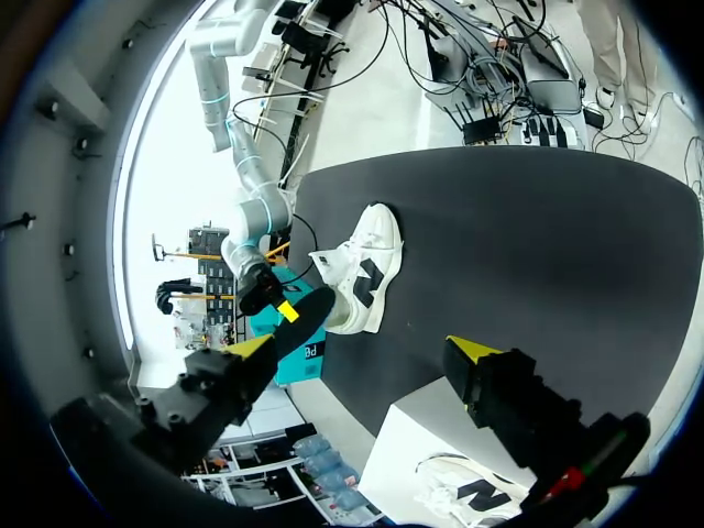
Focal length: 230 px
range to the shoe @ [370, 264] (meters):
0.45
camera-to-point [409, 402] distance (meters):
0.27
point [264, 425] depth estimate (meters):
2.27
camera range to point [213, 233] (meters):
2.45
estimated 3D distance, point [294, 114] to the shoe @ [370, 264] (meters):
3.61
lens-to-point [176, 243] distance (meters):
2.45
